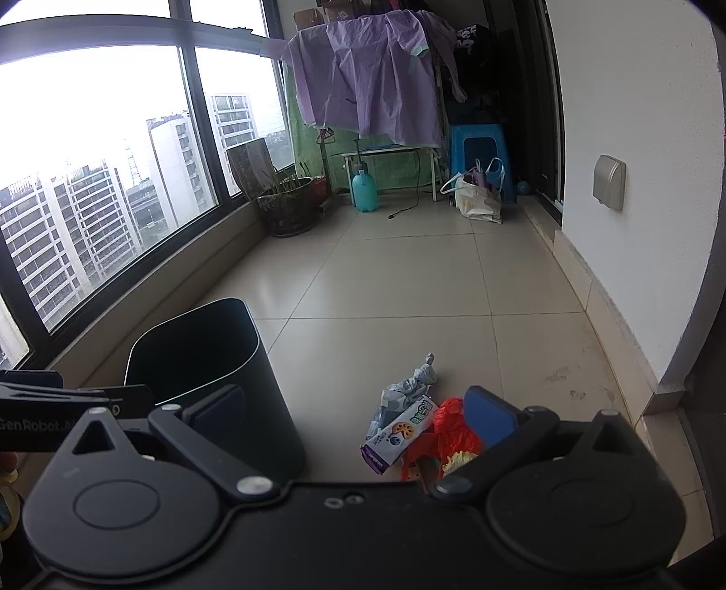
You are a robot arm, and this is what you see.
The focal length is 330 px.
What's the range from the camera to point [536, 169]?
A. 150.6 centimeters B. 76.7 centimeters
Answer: A. 150.6 centimeters
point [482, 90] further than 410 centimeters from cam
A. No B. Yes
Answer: A. No
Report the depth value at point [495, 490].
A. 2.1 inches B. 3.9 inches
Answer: A. 2.1 inches
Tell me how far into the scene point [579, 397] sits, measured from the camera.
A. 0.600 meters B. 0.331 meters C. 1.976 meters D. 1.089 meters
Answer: A. 0.600 meters
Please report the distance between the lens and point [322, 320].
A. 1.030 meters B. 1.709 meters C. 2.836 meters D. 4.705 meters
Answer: A. 1.030 meters
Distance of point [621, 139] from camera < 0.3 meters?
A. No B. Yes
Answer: A. No
